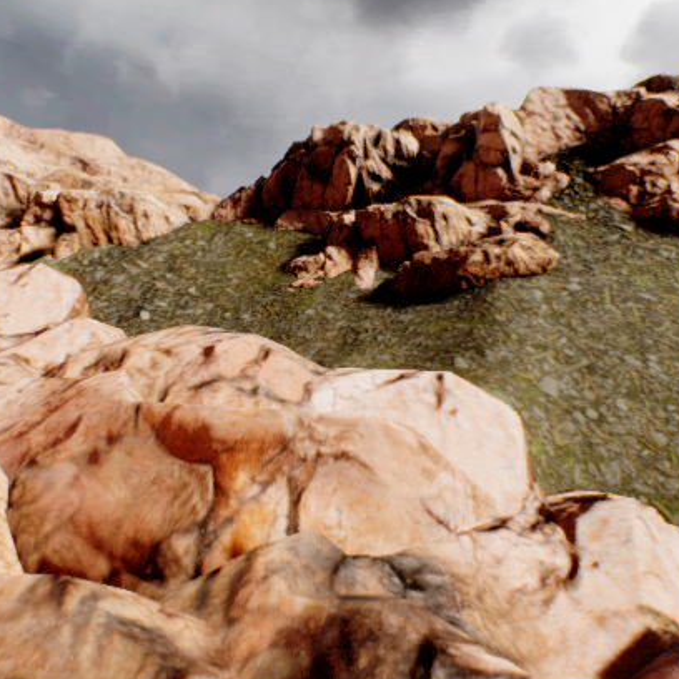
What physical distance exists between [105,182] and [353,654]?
63.8 metres

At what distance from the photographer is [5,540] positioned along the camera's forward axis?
7650 millimetres

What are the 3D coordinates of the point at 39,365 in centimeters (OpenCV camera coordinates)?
(-877, 76, 1454)

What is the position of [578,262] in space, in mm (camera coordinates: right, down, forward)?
(17131, -5722, 41383)

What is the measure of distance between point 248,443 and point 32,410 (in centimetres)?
571

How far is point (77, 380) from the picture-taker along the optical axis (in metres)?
11.5

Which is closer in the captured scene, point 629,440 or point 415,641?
point 415,641

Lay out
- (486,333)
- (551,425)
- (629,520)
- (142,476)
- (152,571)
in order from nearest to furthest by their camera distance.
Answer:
(152,571) → (142,476) → (629,520) → (551,425) → (486,333)

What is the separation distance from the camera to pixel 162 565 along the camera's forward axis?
23.9 ft

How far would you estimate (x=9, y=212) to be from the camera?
54118mm

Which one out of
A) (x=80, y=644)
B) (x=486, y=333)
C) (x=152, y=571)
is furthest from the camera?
(x=486, y=333)

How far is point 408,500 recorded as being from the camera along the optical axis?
966 cm

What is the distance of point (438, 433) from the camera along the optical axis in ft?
41.6

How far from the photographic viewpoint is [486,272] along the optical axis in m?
38.2

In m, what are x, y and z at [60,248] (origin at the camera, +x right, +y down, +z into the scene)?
(-27.94, -9.06, 49.88)

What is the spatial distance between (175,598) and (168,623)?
37.8 inches

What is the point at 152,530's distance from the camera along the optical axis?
7.60m

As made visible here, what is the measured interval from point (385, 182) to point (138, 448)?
53.2 meters

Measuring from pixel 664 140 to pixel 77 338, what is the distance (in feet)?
179

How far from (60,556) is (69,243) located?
5004 cm

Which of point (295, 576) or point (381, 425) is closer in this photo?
point (295, 576)

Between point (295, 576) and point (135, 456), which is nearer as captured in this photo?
point (295, 576)

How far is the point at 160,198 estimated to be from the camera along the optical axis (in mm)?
60692
